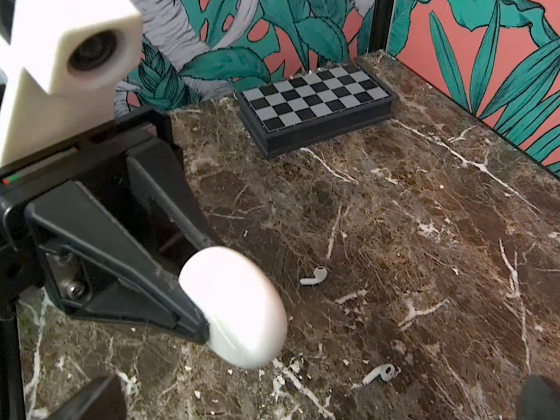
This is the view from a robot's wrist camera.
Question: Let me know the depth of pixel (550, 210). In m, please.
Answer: Roughly 0.536 m from the viewpoint.

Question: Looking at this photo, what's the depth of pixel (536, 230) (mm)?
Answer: Looks like 512 mm.

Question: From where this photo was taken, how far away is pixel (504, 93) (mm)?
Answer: The depth is 638 mm.

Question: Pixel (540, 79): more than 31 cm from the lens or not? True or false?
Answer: true

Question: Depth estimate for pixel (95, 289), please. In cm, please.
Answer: Somewhere near 19.3 cm.

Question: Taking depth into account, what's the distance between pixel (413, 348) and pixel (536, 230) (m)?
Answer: Somewhere around 0.250 m.

